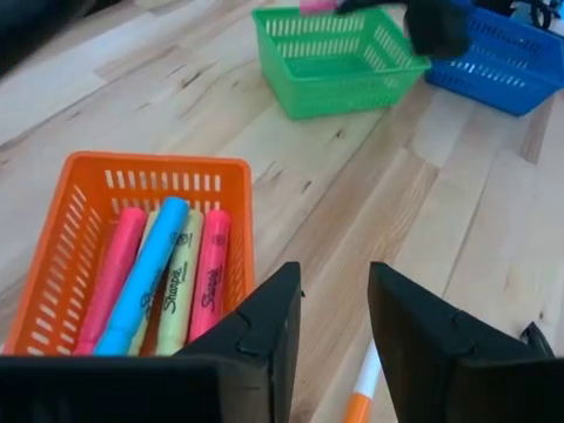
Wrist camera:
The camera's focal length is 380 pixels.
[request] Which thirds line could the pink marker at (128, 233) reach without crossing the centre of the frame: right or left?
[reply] left
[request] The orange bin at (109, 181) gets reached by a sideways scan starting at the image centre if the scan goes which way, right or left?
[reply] left
